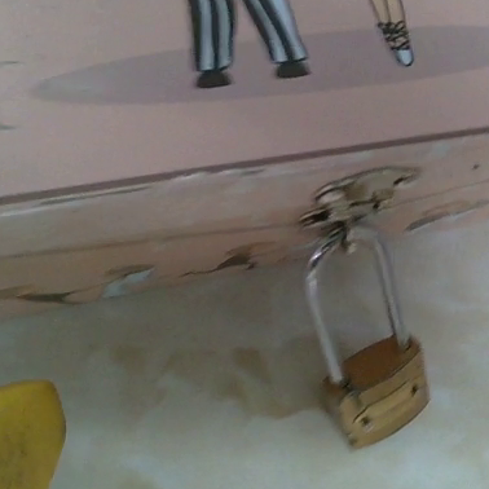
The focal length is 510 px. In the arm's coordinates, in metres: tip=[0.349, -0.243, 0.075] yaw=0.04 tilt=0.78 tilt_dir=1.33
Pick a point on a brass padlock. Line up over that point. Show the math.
Brass padlock: pixel (375, 390)
Going straight down, the gripper lands at: (257, 393)
Gap right in the picture: about 0.029 m
Gap up in the picture: about 0.002 m
Picture right, in the arm's axes = (cos(yaw), sin(yaw)) = (cos(0.04), sin(0.04)) = (0.999, 0.040)
Picture up, in the arm's axes = (-sin(yaw), cos(yaw)) = (-0.040, 0.999)
Move = gap right * picture right + gap up * picture up = 0.029 * (0.999, 0.040) + 0.002 * (-0.040, 0.999) = (0.029, 0.003) m
Target = tip + move = (0.349, -0.243) + (0.029, 0.003) = (0.378, -0.240) m
Length of the move = sqrt(0.029^2 + 0.003^2) = 0.029 m
Lined up before the move (within 0.02 m)? 0.029 >= 0.02, so no
